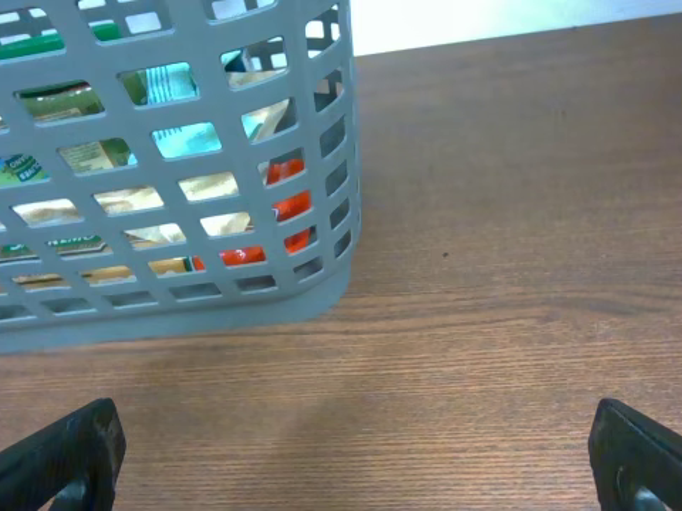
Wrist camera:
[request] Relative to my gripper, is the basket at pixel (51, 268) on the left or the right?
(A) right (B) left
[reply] (B) left
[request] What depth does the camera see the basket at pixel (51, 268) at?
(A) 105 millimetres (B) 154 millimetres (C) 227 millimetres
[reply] (C) 227 millimetres
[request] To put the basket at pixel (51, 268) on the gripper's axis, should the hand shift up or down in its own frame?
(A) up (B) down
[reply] (B) down
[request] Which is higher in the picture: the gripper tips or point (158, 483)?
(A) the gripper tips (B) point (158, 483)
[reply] (A) the gripper tips
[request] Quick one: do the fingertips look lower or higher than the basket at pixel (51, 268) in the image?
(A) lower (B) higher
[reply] (A) lower
